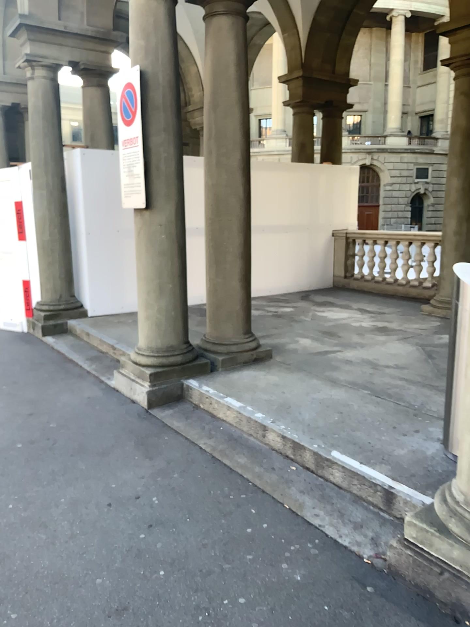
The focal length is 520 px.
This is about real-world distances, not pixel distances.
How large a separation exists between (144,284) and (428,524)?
2.87 meters

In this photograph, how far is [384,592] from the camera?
208cm

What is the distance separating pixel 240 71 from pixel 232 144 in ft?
1.97

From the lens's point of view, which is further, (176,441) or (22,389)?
(22,389)

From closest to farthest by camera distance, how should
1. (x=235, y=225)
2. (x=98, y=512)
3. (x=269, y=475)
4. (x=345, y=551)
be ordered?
(x=345, y=551)
(x=98, y=512)
(x=269, y=475)
(x=235, y=225)

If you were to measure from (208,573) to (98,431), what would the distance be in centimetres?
171

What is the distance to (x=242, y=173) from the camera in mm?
4504

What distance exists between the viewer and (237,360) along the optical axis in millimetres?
4652

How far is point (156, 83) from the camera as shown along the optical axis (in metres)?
3.97

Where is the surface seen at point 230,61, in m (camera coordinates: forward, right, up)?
(4.31, -0.03, 2.02)

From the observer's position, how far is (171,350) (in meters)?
4.35

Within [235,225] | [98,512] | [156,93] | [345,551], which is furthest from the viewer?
[235,225]

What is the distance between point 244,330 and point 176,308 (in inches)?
29.2

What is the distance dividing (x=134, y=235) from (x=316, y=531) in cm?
271

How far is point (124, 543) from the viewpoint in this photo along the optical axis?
243 centimetres

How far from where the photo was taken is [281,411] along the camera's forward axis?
3.60 m

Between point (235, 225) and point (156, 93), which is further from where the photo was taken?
point (235, 225)

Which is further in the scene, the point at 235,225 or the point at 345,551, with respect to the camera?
the point at 235,225

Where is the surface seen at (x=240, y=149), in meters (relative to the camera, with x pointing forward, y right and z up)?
(4.45, 0.05, 1.34)

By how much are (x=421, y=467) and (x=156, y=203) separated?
8.83 ft

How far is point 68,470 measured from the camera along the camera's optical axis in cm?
314

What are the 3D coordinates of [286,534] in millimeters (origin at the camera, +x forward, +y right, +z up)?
(2475, 248, -1076)

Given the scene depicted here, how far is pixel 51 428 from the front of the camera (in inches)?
148
